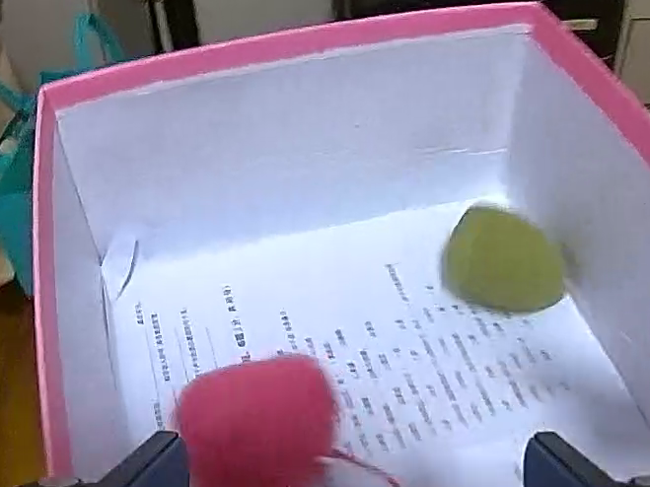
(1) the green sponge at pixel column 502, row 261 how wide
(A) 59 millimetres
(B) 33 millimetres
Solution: A
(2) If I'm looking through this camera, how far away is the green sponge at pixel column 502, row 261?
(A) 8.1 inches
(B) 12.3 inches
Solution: B
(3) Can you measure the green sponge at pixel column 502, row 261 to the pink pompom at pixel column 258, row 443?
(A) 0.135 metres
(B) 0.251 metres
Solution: A
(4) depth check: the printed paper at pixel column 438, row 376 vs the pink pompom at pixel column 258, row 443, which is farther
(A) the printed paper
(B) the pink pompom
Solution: A
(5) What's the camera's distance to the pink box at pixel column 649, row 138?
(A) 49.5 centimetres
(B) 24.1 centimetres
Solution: B
